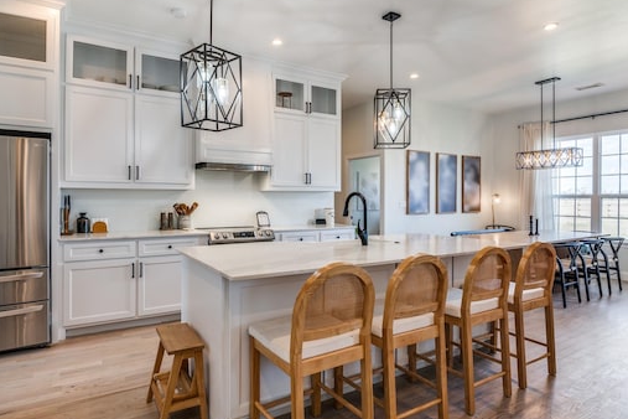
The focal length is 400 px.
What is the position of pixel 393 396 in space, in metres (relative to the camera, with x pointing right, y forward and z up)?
(0.38, 1.95, -0.89)

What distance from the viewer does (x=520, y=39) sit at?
13.2 ft

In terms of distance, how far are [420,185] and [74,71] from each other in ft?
16.4

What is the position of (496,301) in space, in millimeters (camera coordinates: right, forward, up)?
(1122, 2495, -568)

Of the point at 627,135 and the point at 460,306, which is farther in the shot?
the point at 627,135

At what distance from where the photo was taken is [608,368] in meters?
2.91

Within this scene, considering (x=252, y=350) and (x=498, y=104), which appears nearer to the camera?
(x=252, y=350)

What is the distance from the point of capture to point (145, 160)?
4.06 m

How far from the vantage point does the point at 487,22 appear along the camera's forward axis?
11.9 feet

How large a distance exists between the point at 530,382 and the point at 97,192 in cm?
412

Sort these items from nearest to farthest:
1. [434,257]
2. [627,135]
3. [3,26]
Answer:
1. [434,257]
2. [3,26]
3. [627,135]

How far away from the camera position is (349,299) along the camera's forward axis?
1.80 meters

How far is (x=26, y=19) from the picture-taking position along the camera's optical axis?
130 inches

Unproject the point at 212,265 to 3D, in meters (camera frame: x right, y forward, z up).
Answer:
(-0.52, 2.07, -0.29)

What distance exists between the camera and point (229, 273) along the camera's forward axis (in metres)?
1.88

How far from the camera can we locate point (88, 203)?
4070 millimetres

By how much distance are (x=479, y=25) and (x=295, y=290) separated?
3050mm

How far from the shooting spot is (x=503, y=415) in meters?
2.28

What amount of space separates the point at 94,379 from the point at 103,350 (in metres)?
0.59

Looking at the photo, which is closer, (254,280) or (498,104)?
(254,280)

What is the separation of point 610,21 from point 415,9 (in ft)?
6.06

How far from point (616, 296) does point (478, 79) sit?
10.6ft

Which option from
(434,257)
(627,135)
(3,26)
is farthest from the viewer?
(627,135)
